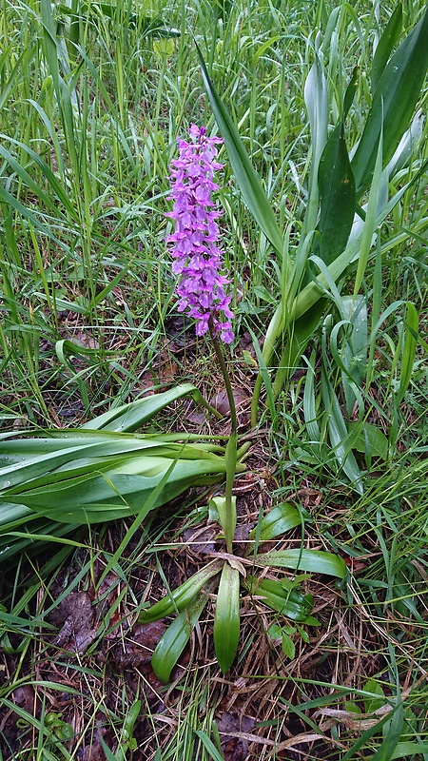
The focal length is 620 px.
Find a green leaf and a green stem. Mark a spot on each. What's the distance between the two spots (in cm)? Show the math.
Green leaf: at (243, 165), depth ≈ 44.7 cm
Green stem: at (229, 447), depth ≈ 39.4 cm
Gap across the image ≈ 19.7 cm
Depth gap = 44.7 - 39.4 = 5.3 cm
Straight-line distance = √(gap across the image² + depth gap²) = √(19.7² + 5.3²) = 20.4 cm
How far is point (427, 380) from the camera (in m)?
0.44
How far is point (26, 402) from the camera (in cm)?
46.6
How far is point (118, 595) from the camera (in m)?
0.40
